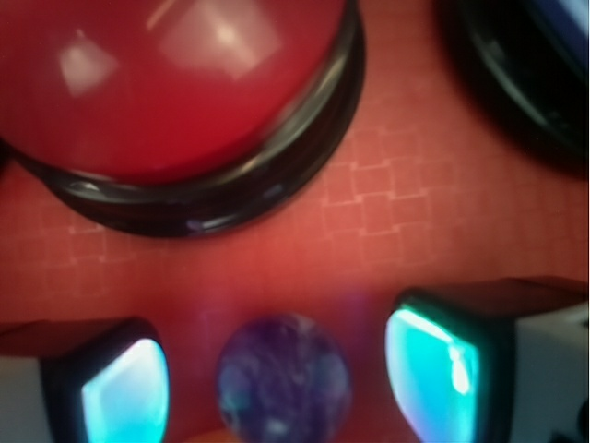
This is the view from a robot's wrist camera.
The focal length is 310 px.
How far off is the red tray near (415, 211) from whoever took this picture?

7.3 cm

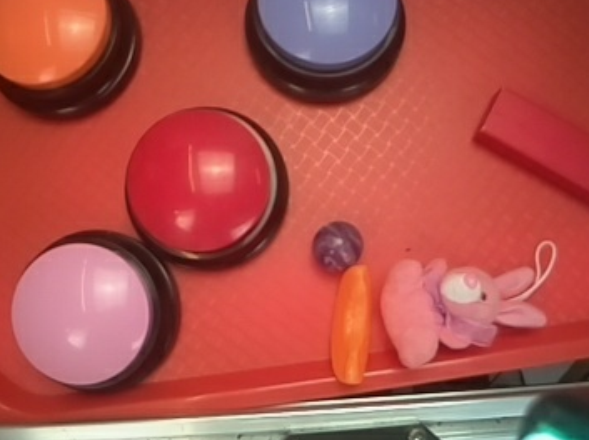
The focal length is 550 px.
How far off is the red button near (202, 177) from whoever took this picture?

26.9 cm

